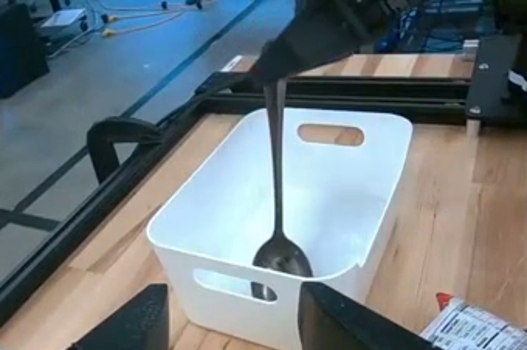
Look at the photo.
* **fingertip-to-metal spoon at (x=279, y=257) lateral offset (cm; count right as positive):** 5
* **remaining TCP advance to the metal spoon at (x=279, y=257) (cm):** 23
